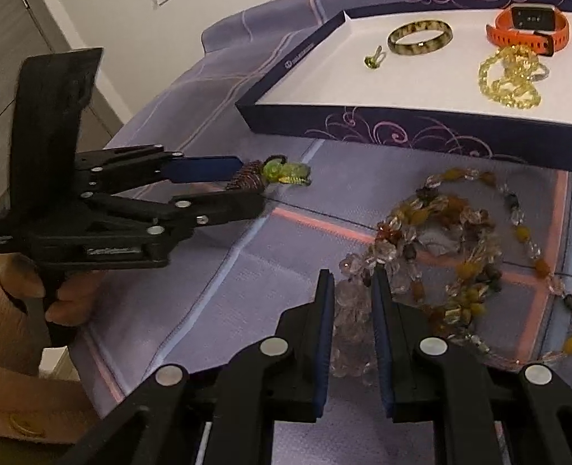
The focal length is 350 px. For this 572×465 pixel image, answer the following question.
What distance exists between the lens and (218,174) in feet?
0.82

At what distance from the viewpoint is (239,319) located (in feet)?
0.59

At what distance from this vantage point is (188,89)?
45.6 centimetres

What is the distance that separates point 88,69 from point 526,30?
0.34 m

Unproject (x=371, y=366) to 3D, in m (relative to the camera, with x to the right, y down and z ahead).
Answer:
(0.032, 0.055, 0.129)

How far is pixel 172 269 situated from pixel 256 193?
0.08 m

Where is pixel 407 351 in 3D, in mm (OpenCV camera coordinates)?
(29, 31, 79)

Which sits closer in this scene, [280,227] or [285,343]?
[285,343]

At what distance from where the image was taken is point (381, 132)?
19.5 cm

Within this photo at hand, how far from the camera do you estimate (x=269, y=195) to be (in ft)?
0.75

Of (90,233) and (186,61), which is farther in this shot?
(186,61)

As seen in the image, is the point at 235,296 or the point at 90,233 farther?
the point at 235,296

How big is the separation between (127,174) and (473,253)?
8.49 inches

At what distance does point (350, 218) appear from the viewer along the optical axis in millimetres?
183

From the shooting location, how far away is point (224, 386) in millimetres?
70

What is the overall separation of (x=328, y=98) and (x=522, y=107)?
0.16 meters

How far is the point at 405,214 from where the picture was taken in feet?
0.53

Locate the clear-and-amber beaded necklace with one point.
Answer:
(459, 248)
